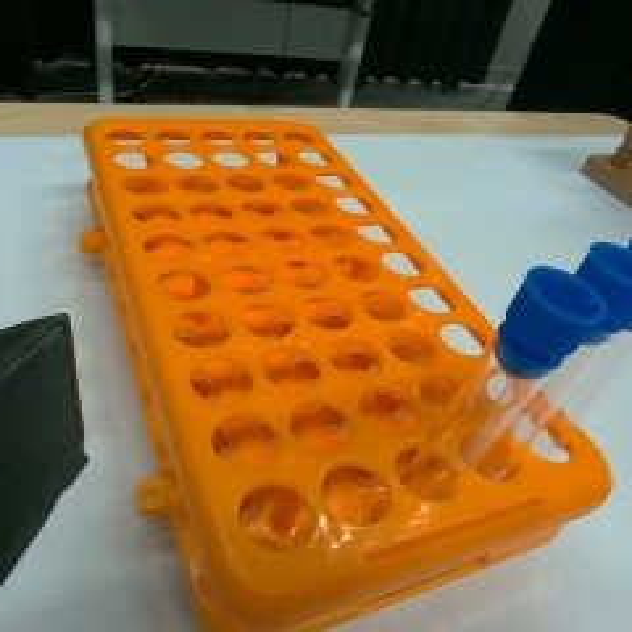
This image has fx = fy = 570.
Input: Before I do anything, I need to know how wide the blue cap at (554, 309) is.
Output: 1.5 cm
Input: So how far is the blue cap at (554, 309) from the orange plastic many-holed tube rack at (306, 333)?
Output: 9.5 cm
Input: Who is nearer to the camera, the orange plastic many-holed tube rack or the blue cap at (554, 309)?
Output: the blue cap
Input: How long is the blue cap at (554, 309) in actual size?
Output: 2.3 cm
